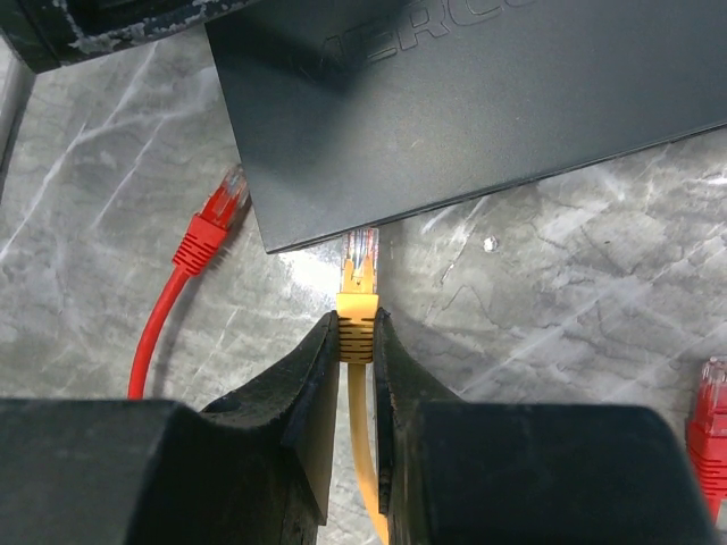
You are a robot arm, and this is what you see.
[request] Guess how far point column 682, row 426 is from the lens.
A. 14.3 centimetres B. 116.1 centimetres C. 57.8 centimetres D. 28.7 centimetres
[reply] A. 14.3 centimetres
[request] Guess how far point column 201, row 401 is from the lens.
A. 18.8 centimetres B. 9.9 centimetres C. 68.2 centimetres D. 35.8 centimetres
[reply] A. 18.8 centimetres
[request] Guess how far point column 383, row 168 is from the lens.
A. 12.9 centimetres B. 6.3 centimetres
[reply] A. 12.9 centimetres
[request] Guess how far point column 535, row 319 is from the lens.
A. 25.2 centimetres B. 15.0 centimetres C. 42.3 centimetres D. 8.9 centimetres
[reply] B. 15.0 centimetres
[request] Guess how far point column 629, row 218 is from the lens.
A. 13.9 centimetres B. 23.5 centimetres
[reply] A. 13.9 centimetres
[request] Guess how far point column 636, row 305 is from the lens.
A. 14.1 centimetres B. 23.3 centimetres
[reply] A. 14.1 centimetres
